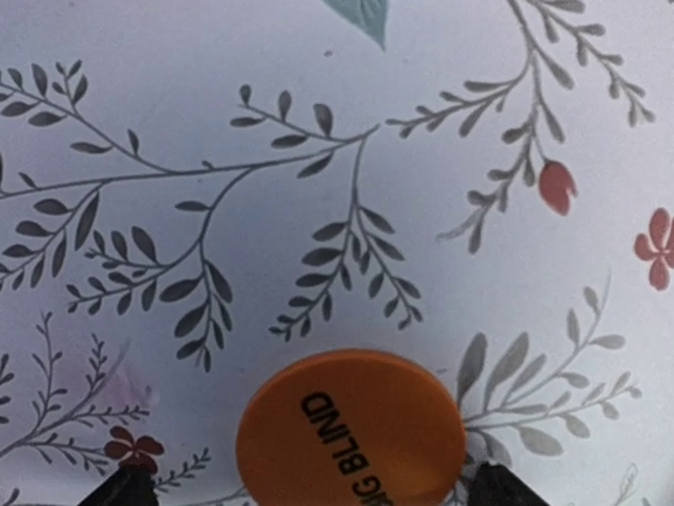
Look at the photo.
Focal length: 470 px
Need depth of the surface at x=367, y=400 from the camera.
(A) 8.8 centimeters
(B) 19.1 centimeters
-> A
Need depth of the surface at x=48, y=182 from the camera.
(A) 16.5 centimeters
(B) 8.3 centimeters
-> B
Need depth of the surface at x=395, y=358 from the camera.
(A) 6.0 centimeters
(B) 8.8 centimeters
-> B
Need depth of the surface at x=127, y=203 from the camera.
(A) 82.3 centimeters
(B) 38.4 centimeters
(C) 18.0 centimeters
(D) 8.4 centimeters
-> D
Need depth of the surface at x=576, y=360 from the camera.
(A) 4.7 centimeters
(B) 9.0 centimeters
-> B
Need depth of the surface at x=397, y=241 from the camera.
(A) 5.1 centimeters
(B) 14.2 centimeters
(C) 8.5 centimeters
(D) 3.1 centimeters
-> C
